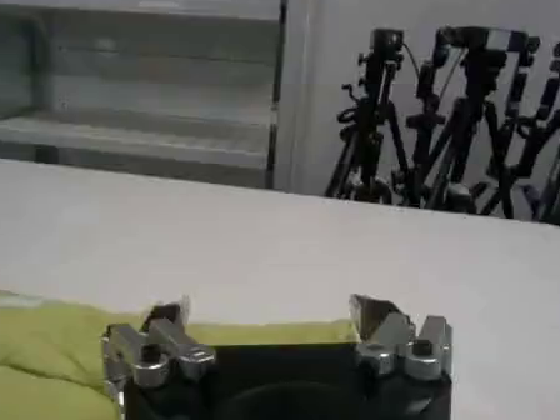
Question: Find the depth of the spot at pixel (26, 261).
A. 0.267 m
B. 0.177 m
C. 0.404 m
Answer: C

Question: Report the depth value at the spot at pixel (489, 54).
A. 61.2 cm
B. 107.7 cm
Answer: B

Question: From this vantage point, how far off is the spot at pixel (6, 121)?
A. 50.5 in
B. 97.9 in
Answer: A

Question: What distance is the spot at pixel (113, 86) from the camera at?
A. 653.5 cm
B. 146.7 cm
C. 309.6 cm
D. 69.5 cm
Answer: B

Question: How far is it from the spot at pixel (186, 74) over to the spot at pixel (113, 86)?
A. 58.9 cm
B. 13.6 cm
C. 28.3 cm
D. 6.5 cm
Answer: C

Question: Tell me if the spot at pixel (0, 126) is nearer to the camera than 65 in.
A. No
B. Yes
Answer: B

